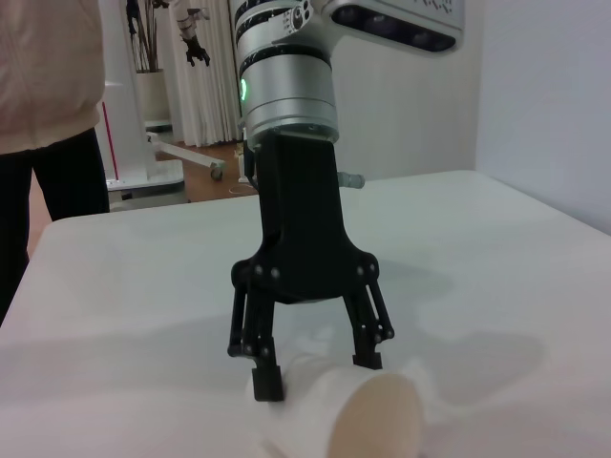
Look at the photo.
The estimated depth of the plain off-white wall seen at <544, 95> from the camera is 666 millimetres.
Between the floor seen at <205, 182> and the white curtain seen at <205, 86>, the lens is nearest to the floor.
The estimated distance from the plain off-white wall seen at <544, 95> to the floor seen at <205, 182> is 2268 millimetres.
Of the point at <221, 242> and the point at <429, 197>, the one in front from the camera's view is the point at <221, 242>.
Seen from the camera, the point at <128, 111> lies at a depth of 2210 millimetres.
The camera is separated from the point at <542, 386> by 395 millimetres.
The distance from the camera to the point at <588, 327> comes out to 459 millimetres.
